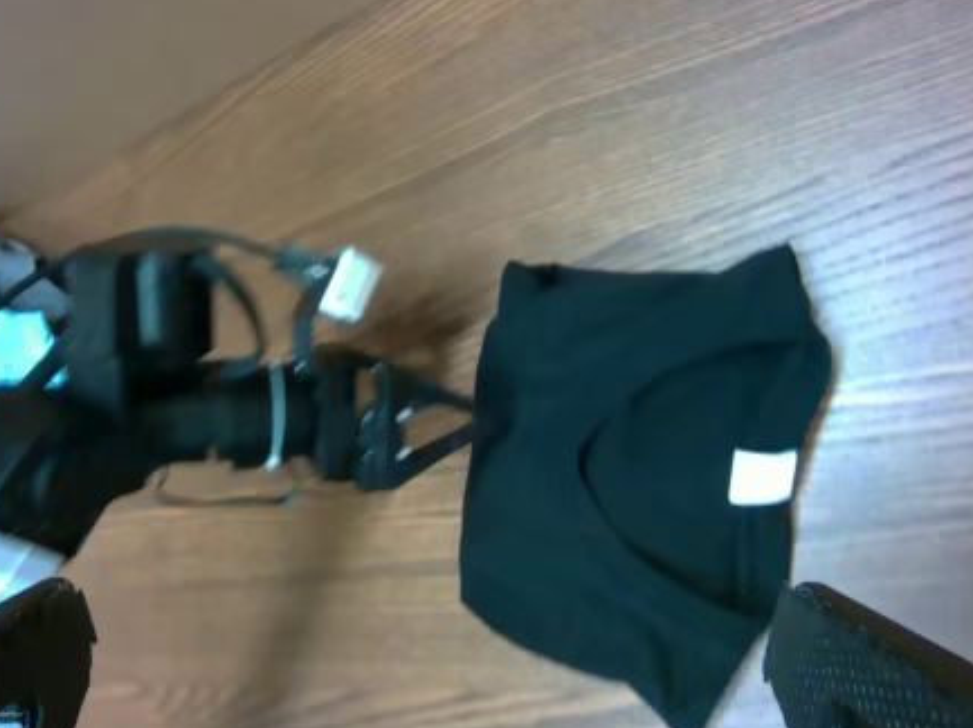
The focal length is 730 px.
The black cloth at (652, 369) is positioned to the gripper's right.
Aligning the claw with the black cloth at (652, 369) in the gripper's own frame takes 137 millimetres right and 127 millimetres down.
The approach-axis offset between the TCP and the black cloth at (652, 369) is 337 millimetres.
